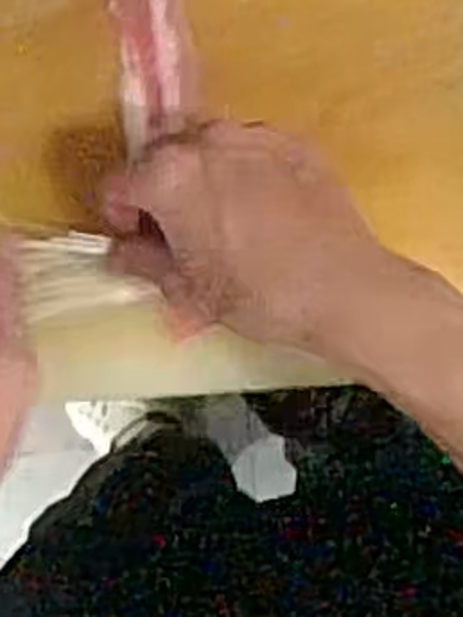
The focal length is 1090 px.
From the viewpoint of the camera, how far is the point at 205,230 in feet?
1.401

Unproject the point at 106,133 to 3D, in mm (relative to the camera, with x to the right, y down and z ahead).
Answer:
(-63, -88, 546)

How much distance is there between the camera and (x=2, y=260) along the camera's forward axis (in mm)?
443

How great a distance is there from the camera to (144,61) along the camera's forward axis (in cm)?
54.1

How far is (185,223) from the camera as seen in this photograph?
0.430 m

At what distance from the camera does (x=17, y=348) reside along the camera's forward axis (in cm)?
44.3

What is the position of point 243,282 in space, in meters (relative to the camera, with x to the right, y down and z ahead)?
(0.004, -0.010, 0.422)

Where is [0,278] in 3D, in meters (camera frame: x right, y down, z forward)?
(-0.094, -0.012, 0.442)

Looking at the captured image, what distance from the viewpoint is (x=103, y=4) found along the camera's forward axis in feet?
1.765

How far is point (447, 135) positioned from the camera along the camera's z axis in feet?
1.832

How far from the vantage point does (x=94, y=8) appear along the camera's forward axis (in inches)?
21.19

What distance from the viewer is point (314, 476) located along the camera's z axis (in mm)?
477
